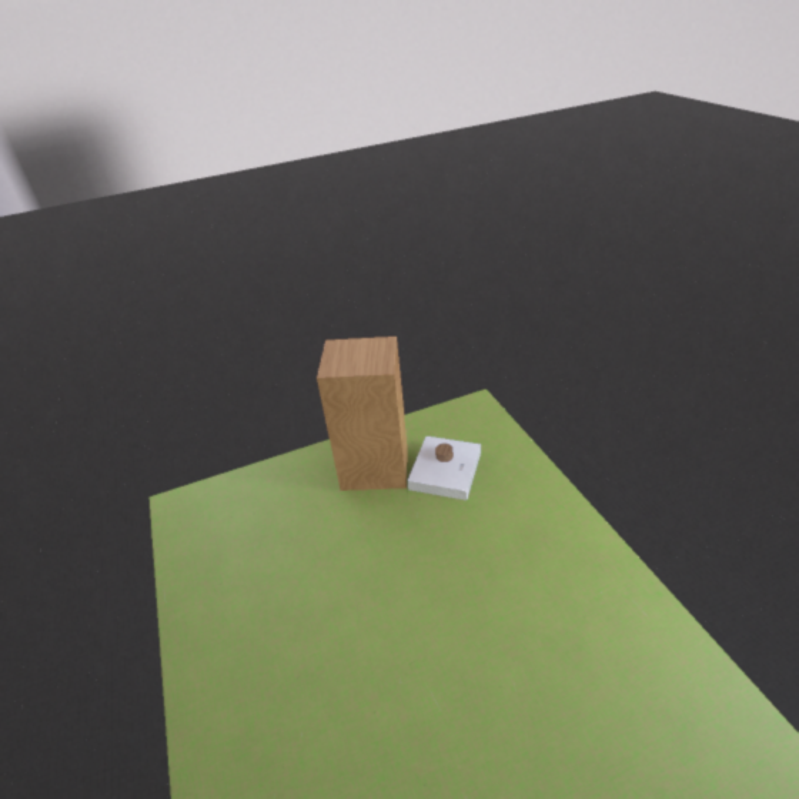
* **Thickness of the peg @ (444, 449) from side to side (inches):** 1.2
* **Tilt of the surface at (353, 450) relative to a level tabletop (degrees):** 90
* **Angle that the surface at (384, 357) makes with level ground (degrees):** 0
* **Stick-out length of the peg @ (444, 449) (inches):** 0.7
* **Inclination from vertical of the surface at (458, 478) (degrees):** 89
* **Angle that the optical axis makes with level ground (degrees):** 38
